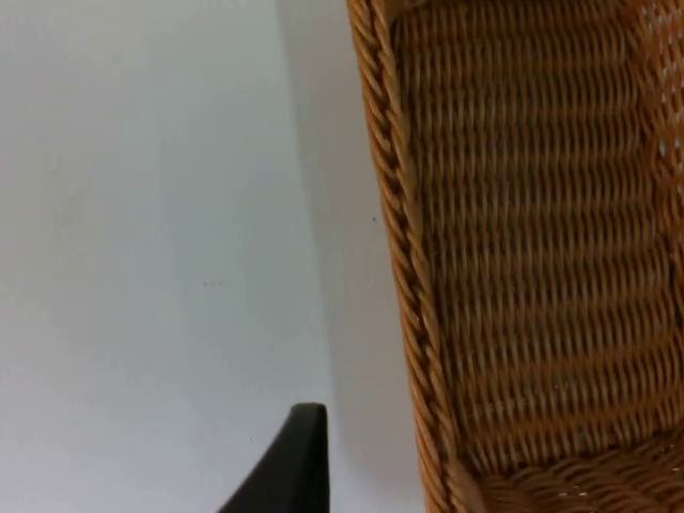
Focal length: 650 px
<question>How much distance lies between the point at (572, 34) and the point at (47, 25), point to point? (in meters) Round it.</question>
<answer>0.26 m</answer>
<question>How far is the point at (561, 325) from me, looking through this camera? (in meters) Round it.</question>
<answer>0.32 m</answer>
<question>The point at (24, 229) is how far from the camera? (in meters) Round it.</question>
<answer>0.30 m</answer>
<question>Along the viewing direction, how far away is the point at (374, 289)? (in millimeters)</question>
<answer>321 mm</answer>
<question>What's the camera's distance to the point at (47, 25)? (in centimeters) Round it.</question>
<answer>32 cm</answer>
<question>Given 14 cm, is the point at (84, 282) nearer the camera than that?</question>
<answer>no</answer>
